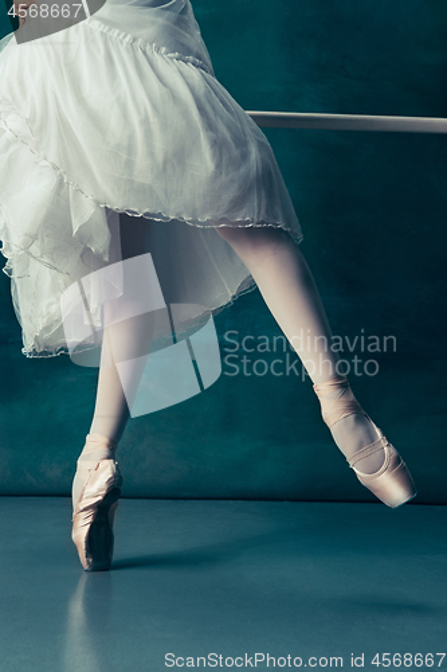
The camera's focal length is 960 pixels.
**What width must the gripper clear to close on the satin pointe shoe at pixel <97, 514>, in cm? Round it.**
7 centimetres.

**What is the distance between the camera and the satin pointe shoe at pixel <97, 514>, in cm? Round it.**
178 centimetres.

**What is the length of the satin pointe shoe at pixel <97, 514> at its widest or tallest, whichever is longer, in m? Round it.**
0.25 metres.

